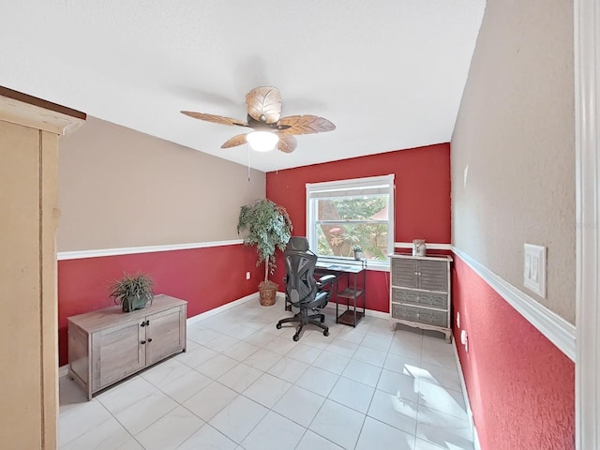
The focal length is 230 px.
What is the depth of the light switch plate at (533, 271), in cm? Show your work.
Edges: (535, 244), (534, 293)
Real span: about 13.0 cm
Span in the image = sqrt((535 - 534)^2 + (293 - 244)^2) = 49 px
Depth = focal length * real span / span in the image = 230 * 13.0 / 49 = 61.0 cm
